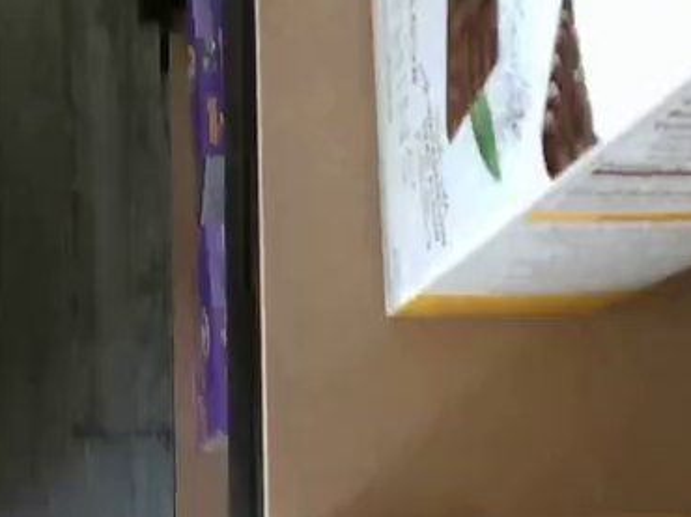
> Am I right that point <150, 260> is closer to the camera than point <366, 510>, or not?
No.
> Determine whether point <154, 77> is positioned farther from the camera than point <230, 84>.
Yes.
> I need to know: is point <310, 292> over 100 mm from the camera?
Yes.
> How far is it from point <415, 211> over to point <154, 77>? Roughly is fine.
It's about 862 mm.
> depth of point <521, 148>
Roughly is fine.
The depth is 170 mm.
> i need the depth for point <415, 211>
Roughly is fine.
About 236 mm from the camera.
